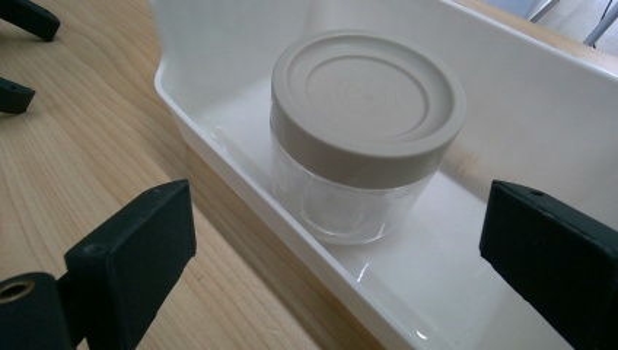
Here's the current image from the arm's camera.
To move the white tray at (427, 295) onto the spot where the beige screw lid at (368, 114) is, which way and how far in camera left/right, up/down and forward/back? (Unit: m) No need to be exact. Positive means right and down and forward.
[-0.04, -0.09, -0.04]
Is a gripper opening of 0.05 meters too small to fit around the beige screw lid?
yes
